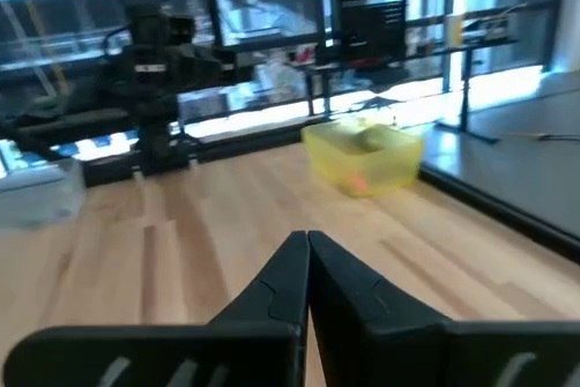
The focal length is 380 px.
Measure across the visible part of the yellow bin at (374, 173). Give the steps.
Real size: about 18.5 cm
Edges: (312, 166), (423, 144)
Apparent size = sqrt((423 - 312)^2 + (166 - 144)^2) = 113 px
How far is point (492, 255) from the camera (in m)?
0.385
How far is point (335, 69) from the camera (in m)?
2.489
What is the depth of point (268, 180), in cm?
64.1
